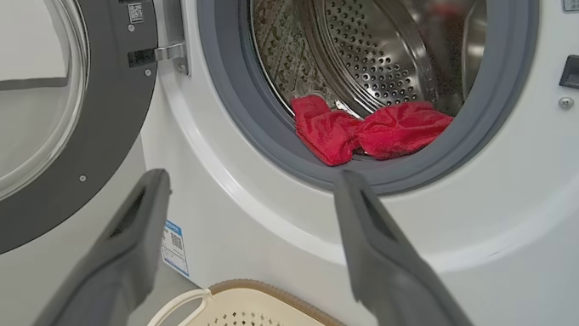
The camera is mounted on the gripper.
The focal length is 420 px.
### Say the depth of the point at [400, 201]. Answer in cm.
Roughly 40.2 centimeters

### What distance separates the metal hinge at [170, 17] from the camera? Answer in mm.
Roughly 458 millimeters

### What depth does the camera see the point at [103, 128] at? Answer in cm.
Roughly 44.5 centimeters

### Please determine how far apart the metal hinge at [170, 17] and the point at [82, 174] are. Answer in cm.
Roughly 20.8 centimeters

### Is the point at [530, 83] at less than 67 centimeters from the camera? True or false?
True

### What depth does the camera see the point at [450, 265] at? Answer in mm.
Roughly 381 millimeters

